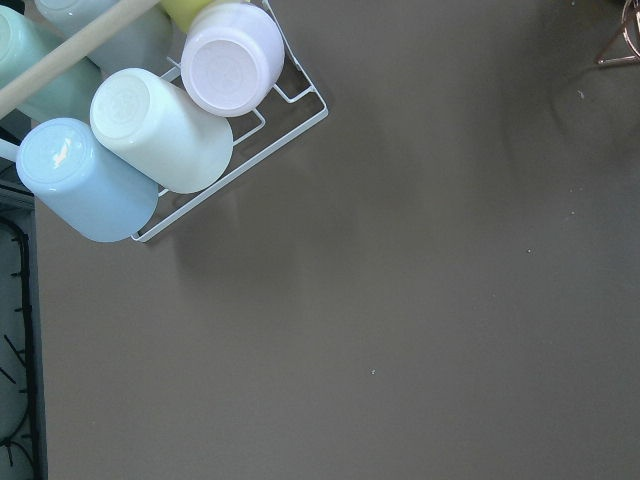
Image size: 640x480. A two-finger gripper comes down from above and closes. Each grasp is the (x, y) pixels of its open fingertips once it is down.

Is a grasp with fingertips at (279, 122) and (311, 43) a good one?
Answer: Yes

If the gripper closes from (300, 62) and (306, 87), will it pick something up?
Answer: No

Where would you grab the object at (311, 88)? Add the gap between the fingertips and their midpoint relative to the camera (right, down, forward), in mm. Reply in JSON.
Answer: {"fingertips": [[292, 82], [314, 67]], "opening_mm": 26, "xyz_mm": [-16, -161, 446]}

